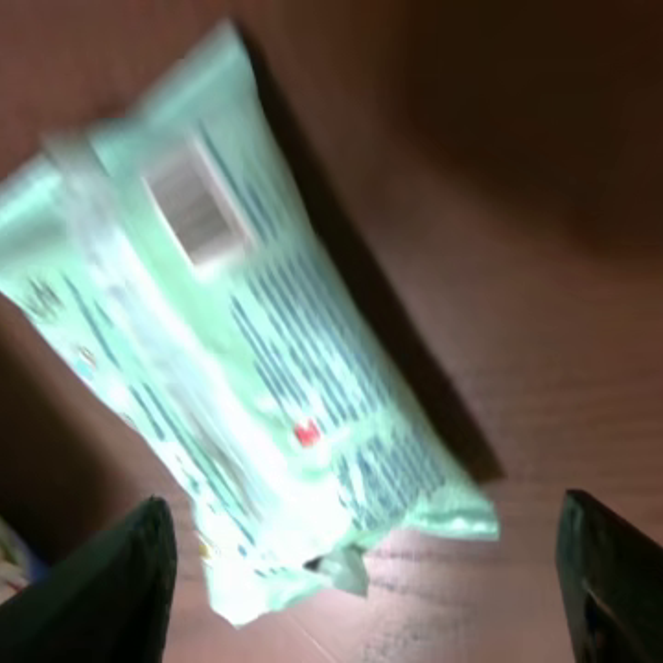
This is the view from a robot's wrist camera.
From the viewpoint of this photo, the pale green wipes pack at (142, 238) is 0.140 metres away.
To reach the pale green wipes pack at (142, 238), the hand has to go left.
